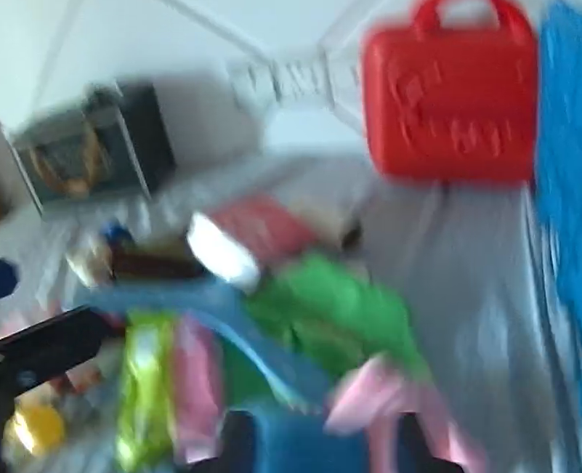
point x=142, y=33 observed depth = 653 mm
point x=55, y=59 → point x=142, y=33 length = 175 mm
camera-to-point x=179, y=172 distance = 794 mm
point x=509, y=136 camera distance = 518 mm
point x=55, y=59 z distance from camera = 676 mm
depth at point x=530, y=314 = 413 mm
distance camera to point x=120, y=399 = 425 mm
